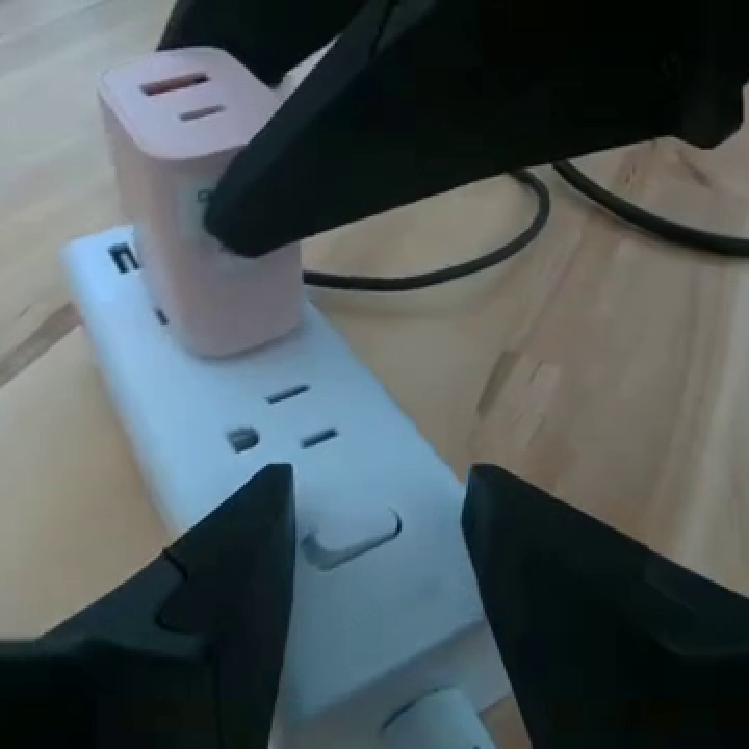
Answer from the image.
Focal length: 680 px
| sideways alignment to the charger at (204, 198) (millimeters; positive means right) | -30 |
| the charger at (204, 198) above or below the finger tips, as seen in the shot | above |
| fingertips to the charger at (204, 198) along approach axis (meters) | 0.021 |
